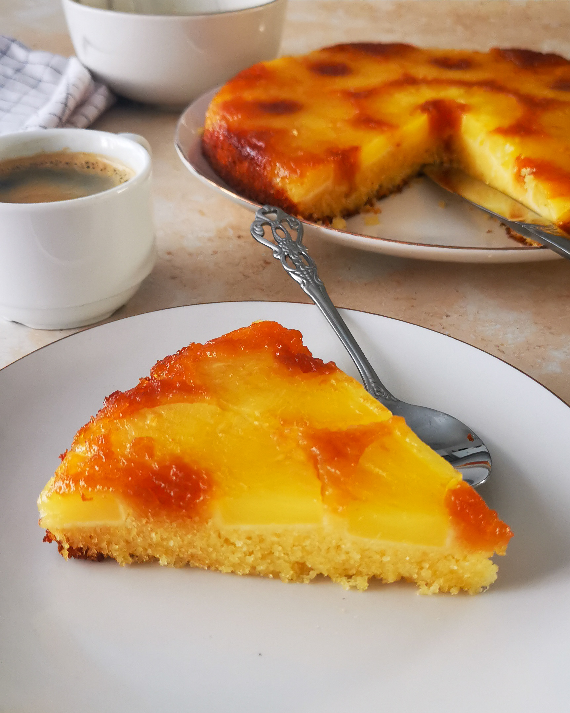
more distant of the ornate silver spoon / the white serving plate under cake at <397, 217>: the white serving plate under cake
distance camera to the pineapple upside-down cake at <266, 475>: 324 millimetres
longest extent of the pineapple upside-down cake at <266, 475>: 127 millimetres
